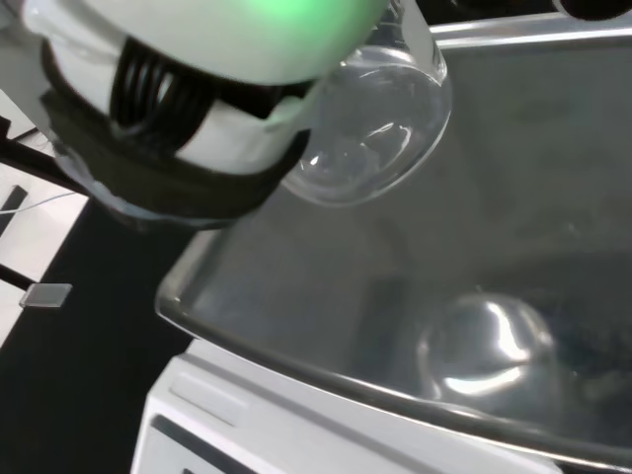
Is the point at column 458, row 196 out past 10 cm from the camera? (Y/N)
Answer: Y
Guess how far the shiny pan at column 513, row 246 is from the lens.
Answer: 18.5 cm
